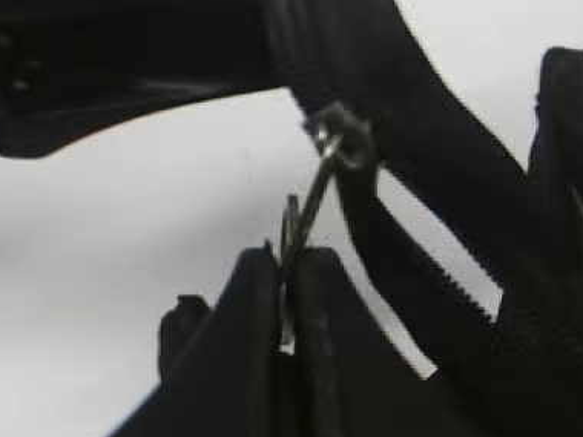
How much distance separates the camera from pixel x=186, y=206? 387 millimetres
What's the camera depth reading for pixel x=201, y=259? 367 millimetres
the depth at pixel x=516, y=123? 365 millimetres
need distance pixel x=350, y=394 to pixel x=321, y=308 19 millimetres
Between pixel x=350, y=394 and pixel x=247, y=284, what's closest to the camera? pixel x=350, y=394
